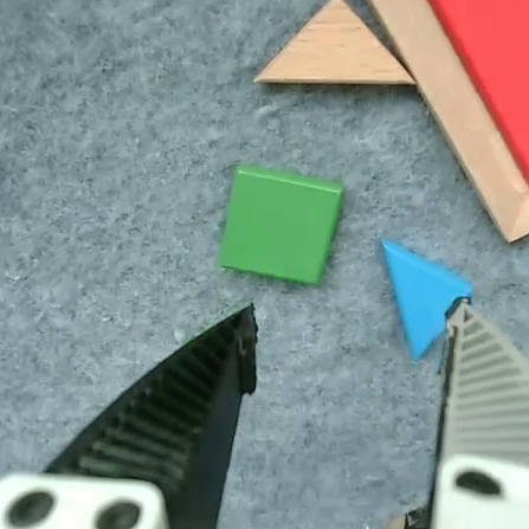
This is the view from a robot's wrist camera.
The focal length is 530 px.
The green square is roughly 3.5 centimeters across.
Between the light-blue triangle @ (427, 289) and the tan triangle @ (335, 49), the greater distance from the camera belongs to the light-blue triangle.
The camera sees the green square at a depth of 17.2 centimeters.
